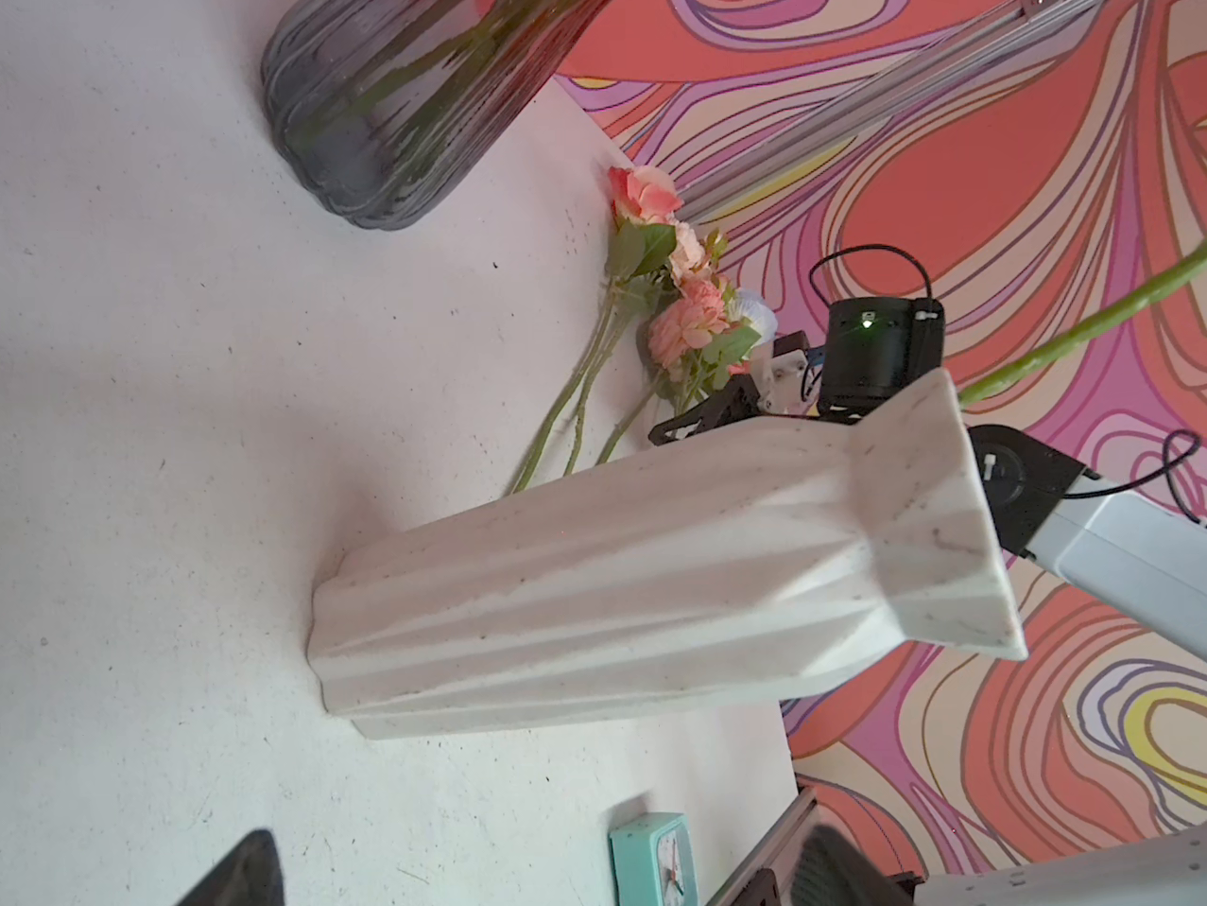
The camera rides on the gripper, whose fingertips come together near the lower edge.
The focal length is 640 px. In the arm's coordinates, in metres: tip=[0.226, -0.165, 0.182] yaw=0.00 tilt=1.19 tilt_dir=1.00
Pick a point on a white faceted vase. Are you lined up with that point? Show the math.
White faceted vase: pixel (707, 573)
Going straight down, the gripper lands at: (62, 853)
Offset right in the image ≈ 0.070 m
Offset up in the image ≈ 0.063 m
Image right, in the arm's axes = (cos(yaw), sin(yaw)) = (cos(0.00), sin(0.00)) = (1.000, 0.000)
Image up, in the arm's axes = (-sin(yaw), cos(yaw)) = (0.000, 1.000)
Move = offset right × image right + offset up × image up = 0.070 × (1.000, 0.000) + 0.063 × (0.000, 1.000) = (0.070, 0.063) m
Target = tip + move = (0.226, -0.165) + (0.070, 0.063) = (0.296, -0.102) m
Distance to move = √(0.070² + 0.063²) = 0.094 m
Lined up (within 0.02 m)? 0.094 ≥ 0.02, so no
